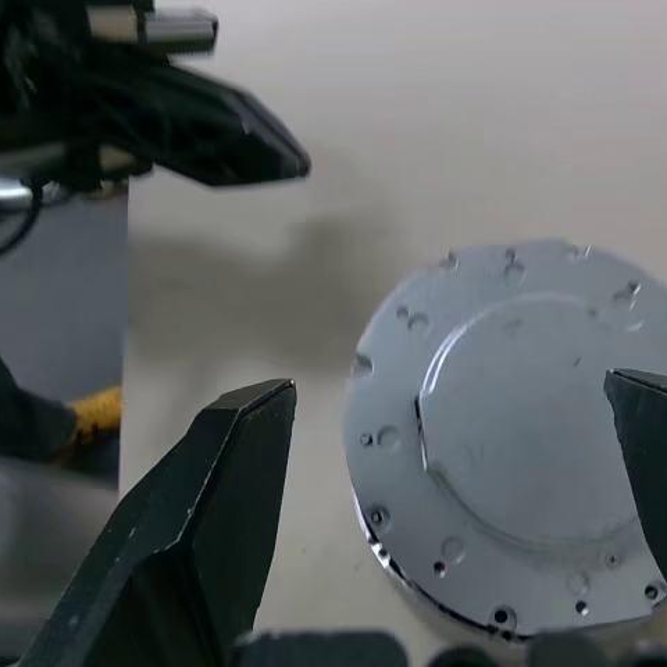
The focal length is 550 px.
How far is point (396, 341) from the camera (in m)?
0.122
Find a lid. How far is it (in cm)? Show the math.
Location: (534, 430)
Endpoints: (468, 623), (580, 244)
Size in the image = √((580 - 468)² + (623 - 244)²) = 395 px
Physical size ≈ 8.5 cm
Depth = focal length × physical size / size in the image = 550 × 8.5 / 395 = 11.8 cm
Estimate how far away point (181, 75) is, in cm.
15.6
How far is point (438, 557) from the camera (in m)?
0.108
